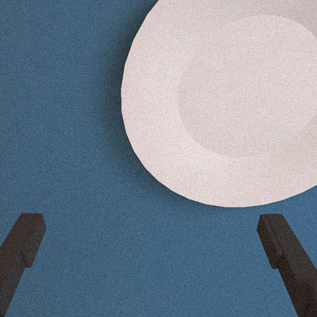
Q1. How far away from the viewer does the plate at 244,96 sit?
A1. 9.3 inches.

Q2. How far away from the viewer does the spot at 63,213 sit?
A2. 11.6 inches.

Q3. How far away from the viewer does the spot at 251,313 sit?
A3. 15.6 inches.

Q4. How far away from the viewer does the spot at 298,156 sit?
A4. 10.2 inches.

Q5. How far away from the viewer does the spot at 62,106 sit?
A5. 9.4 inches.

